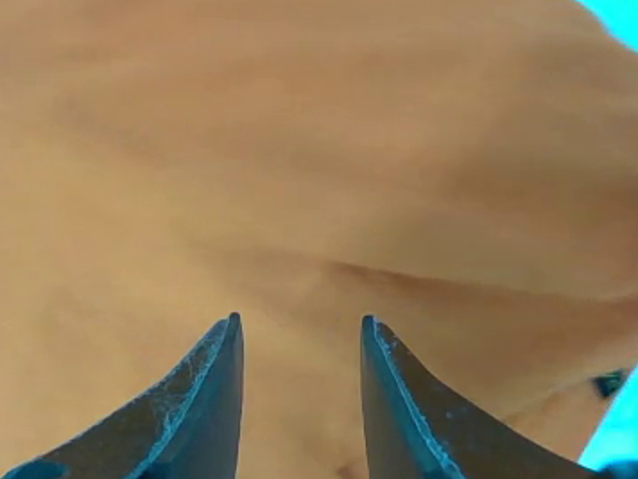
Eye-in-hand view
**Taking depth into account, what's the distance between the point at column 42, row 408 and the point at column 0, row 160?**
Approximately 72 millimeters.

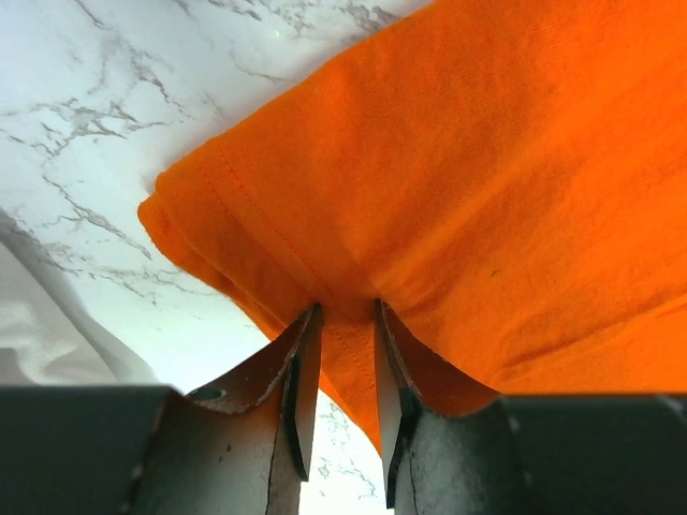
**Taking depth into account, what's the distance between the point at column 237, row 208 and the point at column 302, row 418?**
Approximately 65 millimeters.

